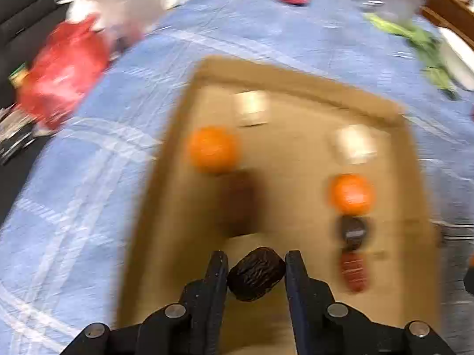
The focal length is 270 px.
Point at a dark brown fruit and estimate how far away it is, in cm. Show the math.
Location: (261, 269)
Opposite edges: (234, 294), (277, 254)
Span in pixels = sqrt((277 - 234)**2 + (294 - 254)**2) = 59 px
Real span ~ 2.7 cm
Depth = focal length * real span / span in pixels = 270 * 2.7 / 59 = 12.4 cm
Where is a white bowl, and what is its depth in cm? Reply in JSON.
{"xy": [464, 65], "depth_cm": 32.5}
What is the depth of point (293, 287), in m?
0.09
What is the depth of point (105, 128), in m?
0.19
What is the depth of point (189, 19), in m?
0.28
